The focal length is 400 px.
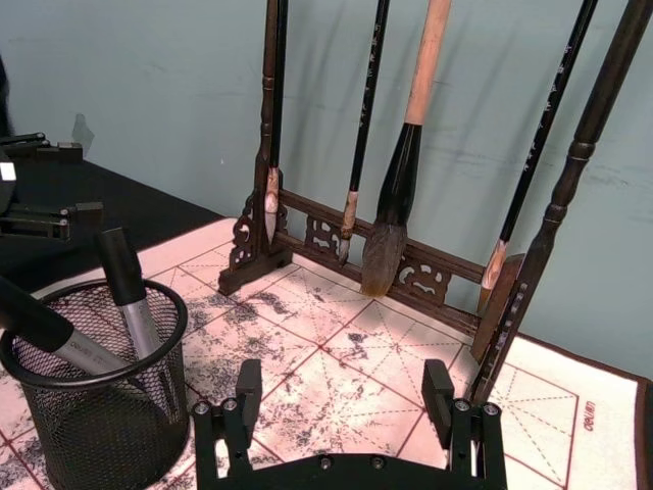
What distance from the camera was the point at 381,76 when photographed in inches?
15.97

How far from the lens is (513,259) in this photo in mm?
280

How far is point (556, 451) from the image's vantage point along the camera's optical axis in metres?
0.285

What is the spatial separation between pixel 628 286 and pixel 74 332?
1.398 ft

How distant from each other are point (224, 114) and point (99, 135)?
10.61 inches

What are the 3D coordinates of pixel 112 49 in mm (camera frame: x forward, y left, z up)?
(560, 304, 278)

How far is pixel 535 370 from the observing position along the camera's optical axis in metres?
0.355

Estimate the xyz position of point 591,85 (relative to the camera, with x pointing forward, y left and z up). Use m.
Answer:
(0.323, -0.214, 0.131)

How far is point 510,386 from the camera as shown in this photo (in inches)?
13.20

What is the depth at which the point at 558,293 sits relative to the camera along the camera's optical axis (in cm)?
38.2

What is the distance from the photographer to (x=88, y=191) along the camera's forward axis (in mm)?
583

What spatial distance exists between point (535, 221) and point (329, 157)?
0.229 m

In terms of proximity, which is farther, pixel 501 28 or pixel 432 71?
pixel 501 28

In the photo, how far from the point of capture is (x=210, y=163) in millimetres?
559

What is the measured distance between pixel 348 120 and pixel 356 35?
0.084 metres

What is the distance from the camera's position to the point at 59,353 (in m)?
0.204

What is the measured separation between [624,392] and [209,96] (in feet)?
1.779

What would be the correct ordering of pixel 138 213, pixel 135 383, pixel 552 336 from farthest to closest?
pixel 138 213, pixel 552 336, pixel 135 383

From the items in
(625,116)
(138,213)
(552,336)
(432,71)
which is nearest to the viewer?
(432,71)

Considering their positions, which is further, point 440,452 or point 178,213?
point 178,213

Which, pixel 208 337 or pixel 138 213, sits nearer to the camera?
pixel 208 337

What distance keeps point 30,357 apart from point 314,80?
14.24 inches

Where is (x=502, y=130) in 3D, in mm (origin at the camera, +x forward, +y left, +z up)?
(369, -162, 107)
